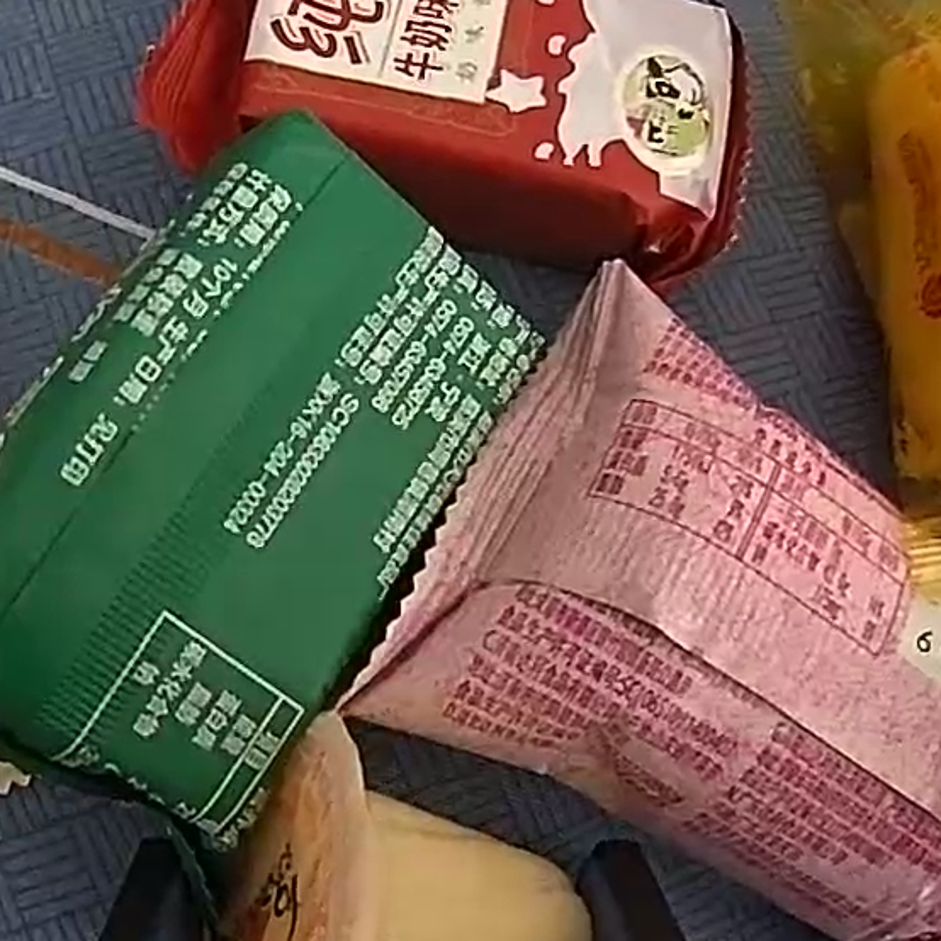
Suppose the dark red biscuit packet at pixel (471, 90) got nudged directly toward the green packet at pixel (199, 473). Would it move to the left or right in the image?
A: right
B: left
B
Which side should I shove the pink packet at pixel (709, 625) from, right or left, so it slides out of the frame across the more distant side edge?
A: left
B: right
B
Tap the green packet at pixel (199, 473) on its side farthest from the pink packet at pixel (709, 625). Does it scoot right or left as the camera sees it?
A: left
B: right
B
